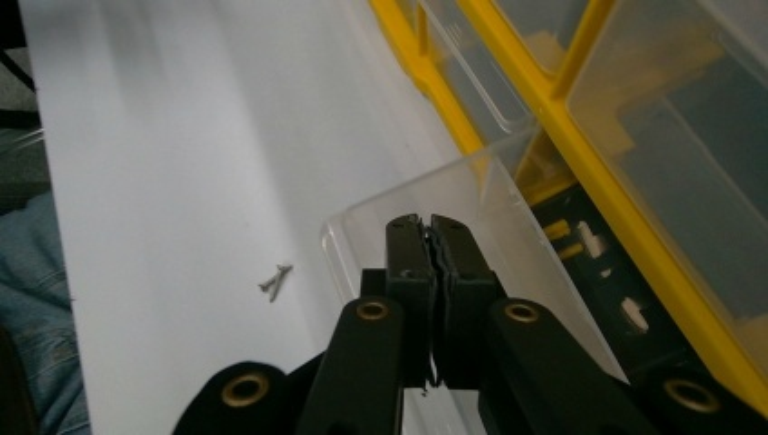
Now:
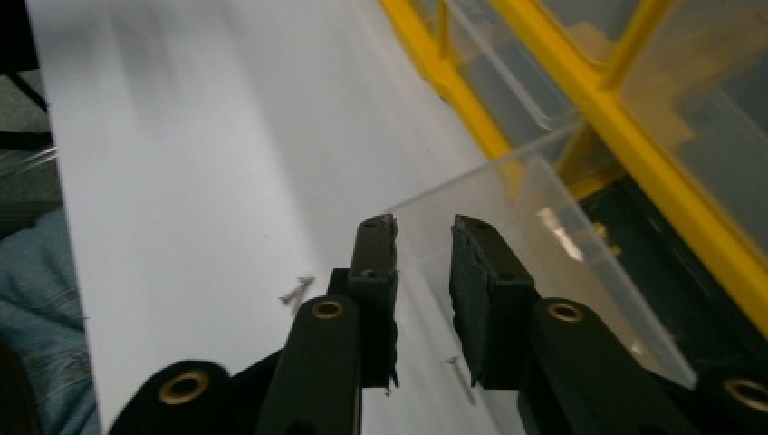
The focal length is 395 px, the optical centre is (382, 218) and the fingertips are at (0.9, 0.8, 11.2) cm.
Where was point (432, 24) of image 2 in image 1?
[413, 20]
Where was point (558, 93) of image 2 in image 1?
[518, 98]
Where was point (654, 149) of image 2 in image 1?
[597, 159]
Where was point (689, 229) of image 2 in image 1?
[623, 236]
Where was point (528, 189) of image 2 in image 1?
[491, 188]
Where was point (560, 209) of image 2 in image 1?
[516, 210]
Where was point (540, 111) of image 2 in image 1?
[501, 115]
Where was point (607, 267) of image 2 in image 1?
[551, 269]
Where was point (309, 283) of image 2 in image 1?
[288, 271]
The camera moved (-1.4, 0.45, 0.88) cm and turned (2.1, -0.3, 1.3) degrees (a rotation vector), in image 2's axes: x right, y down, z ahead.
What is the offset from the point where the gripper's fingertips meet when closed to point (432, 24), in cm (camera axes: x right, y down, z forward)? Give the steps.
Same point in image 1: (413, 20)
Lens distortion: small
Without the rotation = (413, 20) rotated by (-2.1, 0.3, -1.3) degrees = (410, 37)
Shift in x = 410 - 432 = -22 px
Pixels from centre = 410 - 382 = 28 px
Depth = (focal length × move right - pixels from centre × move ahead) / shift = (395 × (-1.4) - 28 × 0.88) / (-22) = (-553 - 24.64) / (-22) = -577.64 / (-22) = 26.3 cm
Right of the camera = (x - centre x) × depth / focal length = (432 - 382) × 26.3 / 395 = 3.3 cm
Down from the camera = (y - centre y) × depth / focal length = (24 - 218) × 26.3 / 395 = -12.9 cm
Offset = (right, down, depth) - fingertips = (3.3, -12.9, 26.3) - (0.9, 0.8, 11.2) = (2.4, -13.7, 15.1) cm
Between the fingers? no
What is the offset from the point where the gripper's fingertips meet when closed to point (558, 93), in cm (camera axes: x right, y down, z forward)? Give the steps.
Same point in image 1: (518, 98)
Lens distortion: small
Without the rotation = (518, 98) rotated by (-2.1, 0.3, -1.3) degrees = (516, 110)
Shift in x = 516 - 558 = -42 px
Pixels from centre = 516 - 382 = 134 px
Depth = (focal length × move right - pixels from centre × move ahead) / shift = (395 × (-1.4) - 134 × 0.88) / (-42) = (-553 - 117.92) / (-42) = -670.92 / (-42) = 16.0 cm
Right of the camera = (x - centre x) × depth / focal length = (558 - 382) × 16.0 / 395 = 7.1 cm
Down from the camera = (y - centre y) × depth / focal length = (93 - 218) × 16.0 / 395 = -5.1 cm
Offset = (right, down, depth) - fingertips = (7.1, -5.1, 16.0) - (0.9, 0.8, 11.2) = (6.2, -5.9, 4.8) cm
Between the fingers? no
